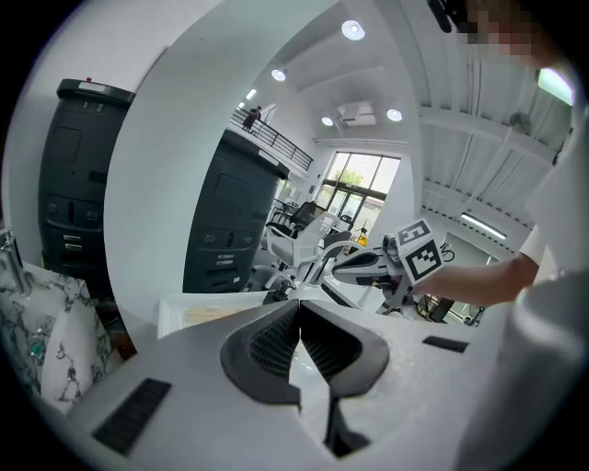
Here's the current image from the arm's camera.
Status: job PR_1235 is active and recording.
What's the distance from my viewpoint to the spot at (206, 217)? 54.5 cm.
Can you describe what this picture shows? A wide-angle view past a dark gripper shows a person's arm near a device with black-and-white square markers, with office chairs, dark units and a railing in the background.
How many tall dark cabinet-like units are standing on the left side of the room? There are two tall dark units.
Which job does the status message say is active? The active job is PR_1235.
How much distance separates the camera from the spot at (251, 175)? 61.8 cm.
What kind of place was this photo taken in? It was taken indoors, in a bright room with white walls, a high ceiling and a large window.
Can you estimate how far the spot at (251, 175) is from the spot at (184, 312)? 60.1 cm.
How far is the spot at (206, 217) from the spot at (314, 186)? 666.9 cm.
